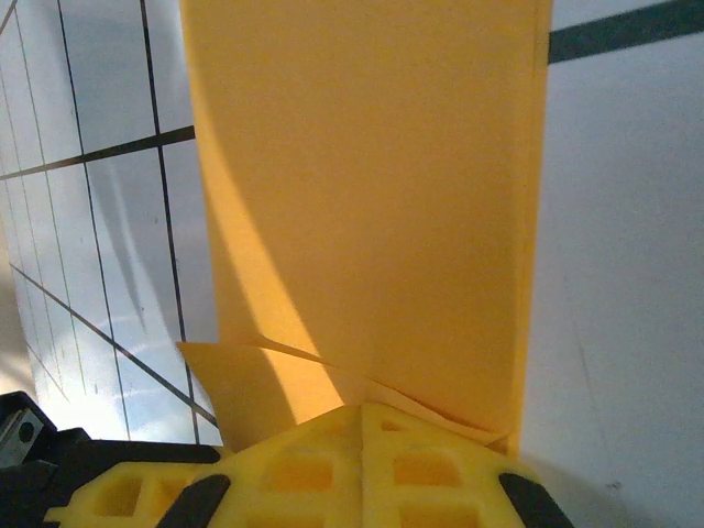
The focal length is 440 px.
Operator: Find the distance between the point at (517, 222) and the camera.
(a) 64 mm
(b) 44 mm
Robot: (a) 64 mm
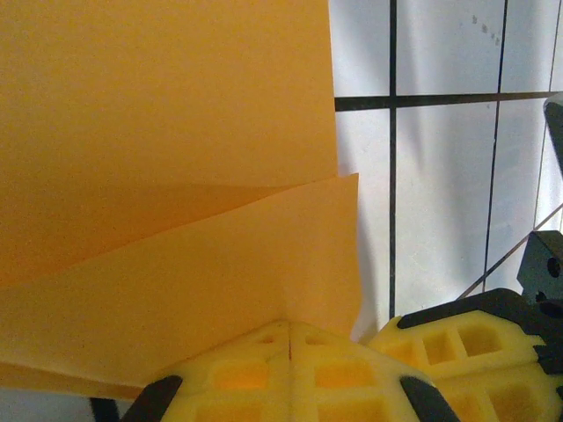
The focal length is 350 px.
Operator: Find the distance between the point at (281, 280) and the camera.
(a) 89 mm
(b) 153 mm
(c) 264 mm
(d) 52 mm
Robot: (a) 89 mm
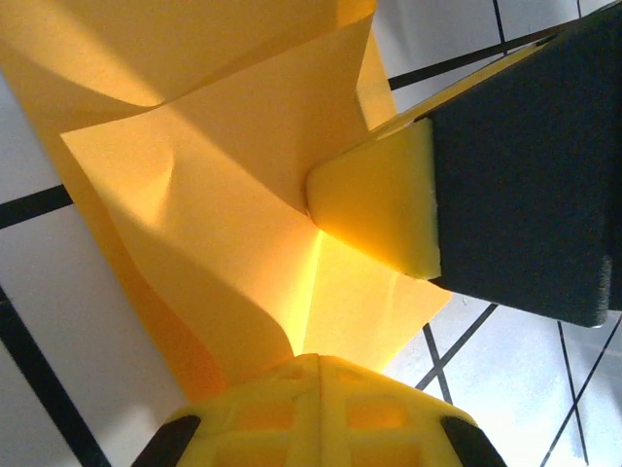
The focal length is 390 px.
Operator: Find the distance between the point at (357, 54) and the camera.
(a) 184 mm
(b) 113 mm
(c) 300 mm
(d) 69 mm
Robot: (b) 113 mm
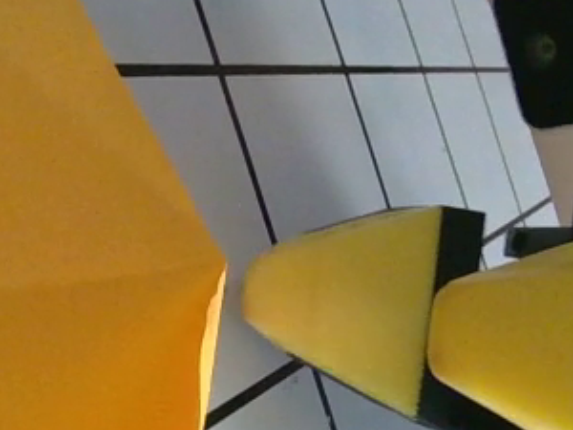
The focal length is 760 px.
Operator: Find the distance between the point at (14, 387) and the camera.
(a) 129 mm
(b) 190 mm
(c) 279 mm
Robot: (a) 129 mm
